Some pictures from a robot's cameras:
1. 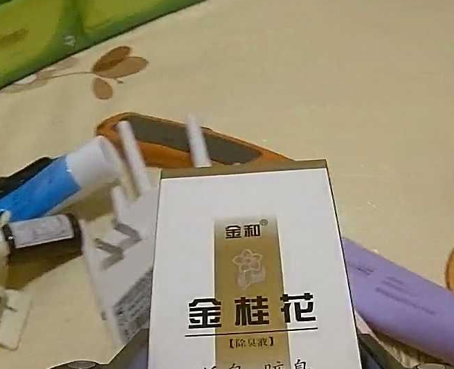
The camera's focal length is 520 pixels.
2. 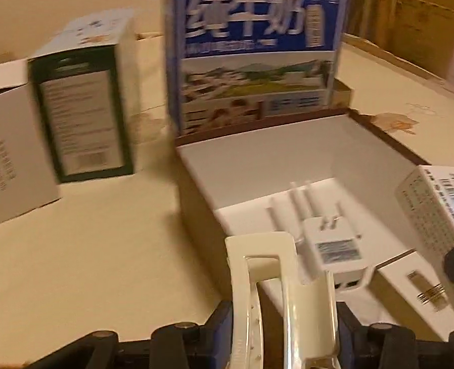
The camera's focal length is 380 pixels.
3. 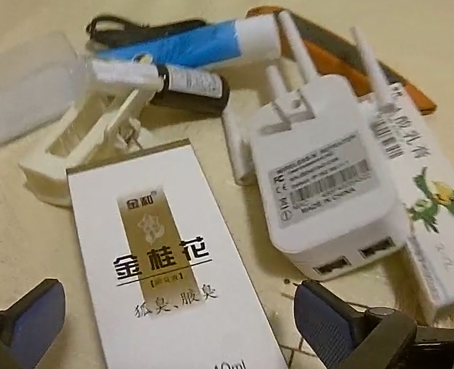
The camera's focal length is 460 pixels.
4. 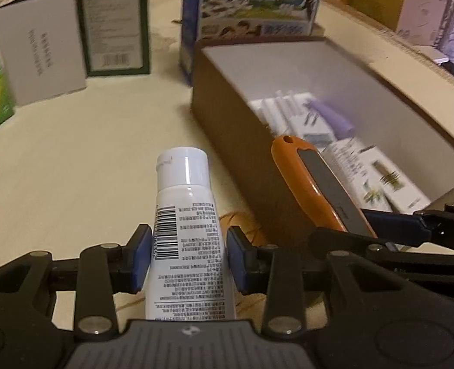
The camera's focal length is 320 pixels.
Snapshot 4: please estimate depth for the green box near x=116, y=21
46.5 cm
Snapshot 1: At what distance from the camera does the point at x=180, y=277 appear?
13.5 cm
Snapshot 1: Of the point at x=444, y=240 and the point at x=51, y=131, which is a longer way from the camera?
the point at x=51, y=131
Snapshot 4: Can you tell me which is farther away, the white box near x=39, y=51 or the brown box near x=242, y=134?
the white box
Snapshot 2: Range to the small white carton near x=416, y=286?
33.3 cm
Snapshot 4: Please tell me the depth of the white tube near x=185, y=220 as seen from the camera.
14.6 cm
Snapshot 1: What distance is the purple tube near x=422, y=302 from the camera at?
20.9 cm
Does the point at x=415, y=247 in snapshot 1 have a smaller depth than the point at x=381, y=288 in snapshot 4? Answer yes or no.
no
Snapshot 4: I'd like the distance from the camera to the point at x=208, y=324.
6.4 cm
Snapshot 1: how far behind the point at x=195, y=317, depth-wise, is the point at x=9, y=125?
29.4 cm
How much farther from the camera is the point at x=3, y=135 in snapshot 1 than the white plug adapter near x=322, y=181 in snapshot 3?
22.0 cm
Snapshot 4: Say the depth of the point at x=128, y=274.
10.1 cm
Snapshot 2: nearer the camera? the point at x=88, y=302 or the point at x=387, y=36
the point at x=88, y=302
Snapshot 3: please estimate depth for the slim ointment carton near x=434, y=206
19.5 cm
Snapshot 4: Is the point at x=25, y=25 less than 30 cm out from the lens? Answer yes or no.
no
